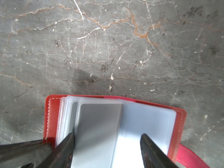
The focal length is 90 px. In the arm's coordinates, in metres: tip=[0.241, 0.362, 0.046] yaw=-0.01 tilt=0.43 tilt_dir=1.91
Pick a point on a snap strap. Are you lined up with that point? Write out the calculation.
Snap strap: at (189, 157)
Spot straight below the gripper: (109, 132)
Offset right in the image ≈ 0.094 m
Offset up in the image ≈ -0.033 m
Image right, in the arm's axes = (cos(yaw), sin(yaw)) = (cos(-0.01), sin(-0.01)) = (1.000, -0.010)
Image up, in the arm's axes = (-sin(yaw), cos(yaw)) = (0.010, 1.000)
Move = offset right * image right + offset up * image up = 0.094 * (1.000, -0.010) + (-0.033) * (0.010, 1.000) = (0.094, -0.034) m
Target = tip + move = (0.241, 0.362) + (0.094, -0.034) = (0.335, 0.328) m
Length of the move = sqrt(0.094^2 + (-0.034)^2) = 0.100 m
Lined up (within 0.02 m)? 0.100 >= 0.02, so no
